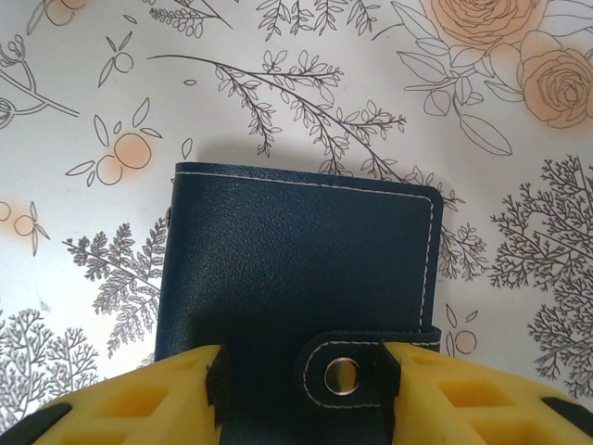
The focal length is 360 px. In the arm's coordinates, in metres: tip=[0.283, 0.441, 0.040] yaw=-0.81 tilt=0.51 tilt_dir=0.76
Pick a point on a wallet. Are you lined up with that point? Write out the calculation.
Wallet: at (295, 269)
Spot straight below the gripper: (303, 360)
Gap right in the image ≈ -0.002 m
Gap up in the image ≈ 0.024 m
Image right, in the arm's axes = (cos(yaw), sin(yaw)) = (cos(-0.81), sin(-0.81)) = (0.689, -0.724)
Image up, in the arm's axes = (-sin(yaw), cos(yaw)) = (0.724, 0.689)
Move = gap right × image right + gap up × image up = -0.002 × (0.689, -0.724) + 0.024 × (0.724, 0.689) = (0.016, 0.018) m
Goal = tip + move = (0.283, 0.441) + (0.016, 0.018) = (0.299, 0.459) m
Length of the move = √(0.016² + 0.018²) = 0.024 m
Lined up (within 0.02 m)? 0.024 ≥ 0.02, so no
